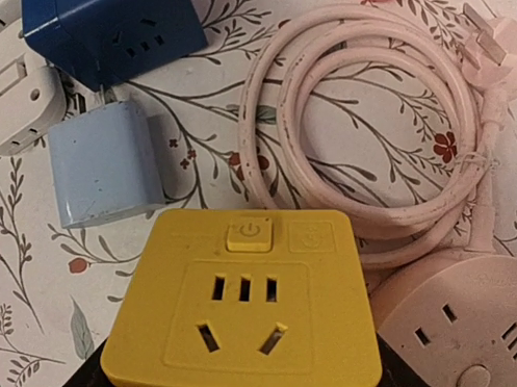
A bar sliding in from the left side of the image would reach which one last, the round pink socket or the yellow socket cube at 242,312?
the round pink socket
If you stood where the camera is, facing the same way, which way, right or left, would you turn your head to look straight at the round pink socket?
right
